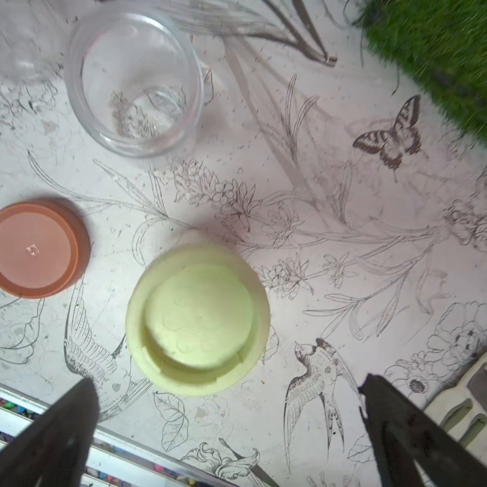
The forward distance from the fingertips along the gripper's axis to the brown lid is 15cm.
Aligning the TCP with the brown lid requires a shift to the left.
